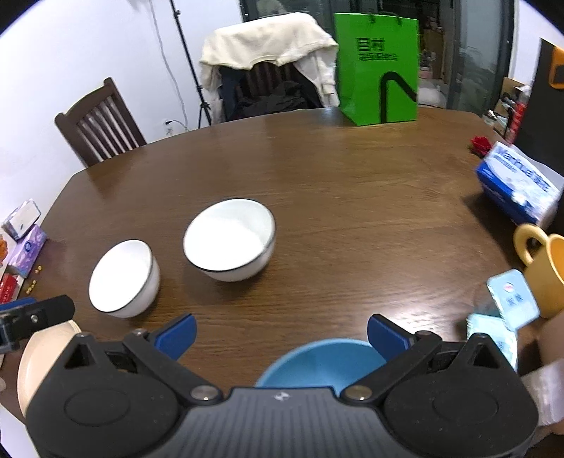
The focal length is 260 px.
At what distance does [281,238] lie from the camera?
0.36m

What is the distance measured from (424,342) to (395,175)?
1.309 feet

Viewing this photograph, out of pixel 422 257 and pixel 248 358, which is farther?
pixel 422 257

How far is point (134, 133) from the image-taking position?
1.01m

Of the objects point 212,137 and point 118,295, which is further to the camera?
point 212,137

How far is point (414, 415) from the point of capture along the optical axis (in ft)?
0.14

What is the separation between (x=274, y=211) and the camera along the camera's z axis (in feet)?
1.30

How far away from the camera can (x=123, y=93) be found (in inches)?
37.42

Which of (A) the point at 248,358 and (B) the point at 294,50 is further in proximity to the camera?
(B) the point at 294,50

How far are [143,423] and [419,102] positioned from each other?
2939mm

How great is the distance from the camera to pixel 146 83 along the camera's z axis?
1.13 metres

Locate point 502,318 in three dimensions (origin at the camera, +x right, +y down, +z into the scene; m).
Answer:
(0.216, 0.064, 0.184)

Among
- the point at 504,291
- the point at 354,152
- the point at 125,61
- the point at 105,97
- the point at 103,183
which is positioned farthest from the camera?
the point at 125,61

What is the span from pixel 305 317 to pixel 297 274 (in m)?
0.06

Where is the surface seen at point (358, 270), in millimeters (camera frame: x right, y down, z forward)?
(93, 21, 316)

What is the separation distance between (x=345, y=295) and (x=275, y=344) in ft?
0.33

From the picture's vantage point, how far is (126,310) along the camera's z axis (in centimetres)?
27.2

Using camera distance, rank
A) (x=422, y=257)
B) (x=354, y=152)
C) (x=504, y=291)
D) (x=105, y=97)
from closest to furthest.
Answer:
1. (x=504, y=291)
2. (x=422, y=257)
3. (x=354, y=152)
4. (x=105, y=97)

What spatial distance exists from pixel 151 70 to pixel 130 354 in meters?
1.74

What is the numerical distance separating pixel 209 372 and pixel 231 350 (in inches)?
1.46

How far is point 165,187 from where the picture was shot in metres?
0.49

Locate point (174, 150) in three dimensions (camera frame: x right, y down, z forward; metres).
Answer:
(-0.276, -0.263, 0.587)

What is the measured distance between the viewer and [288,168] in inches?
18.05
